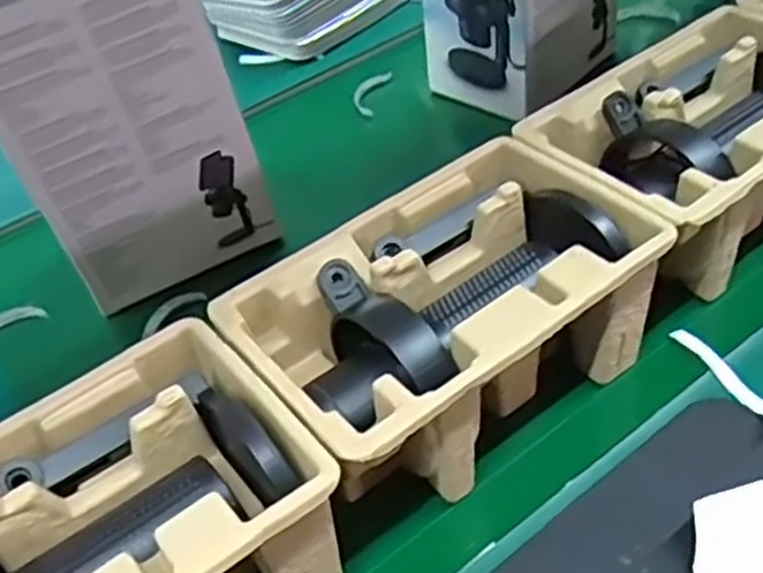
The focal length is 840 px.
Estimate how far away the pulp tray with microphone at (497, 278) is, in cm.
49.1
